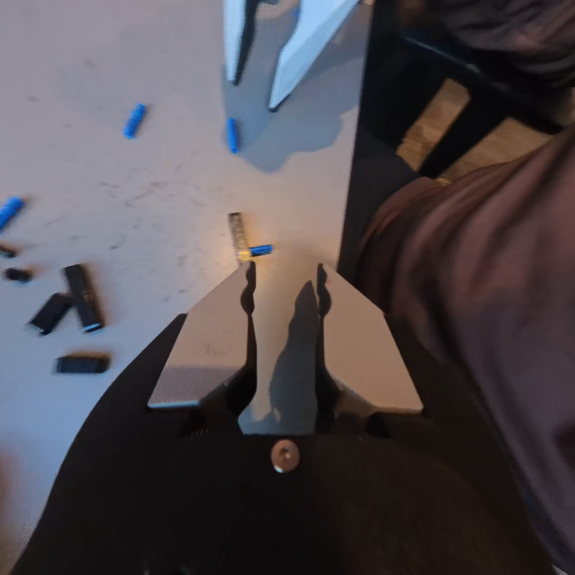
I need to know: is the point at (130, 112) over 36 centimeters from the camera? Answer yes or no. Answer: No
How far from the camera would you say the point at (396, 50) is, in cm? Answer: Maybe 61.8 centimeters.
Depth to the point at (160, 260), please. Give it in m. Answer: About 0.152 meters from the camera.
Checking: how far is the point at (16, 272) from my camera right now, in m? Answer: Close to 0.127 meters.
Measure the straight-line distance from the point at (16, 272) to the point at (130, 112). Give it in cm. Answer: About 12.0 centimeters, straight-line.
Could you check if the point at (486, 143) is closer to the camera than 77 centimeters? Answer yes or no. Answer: No
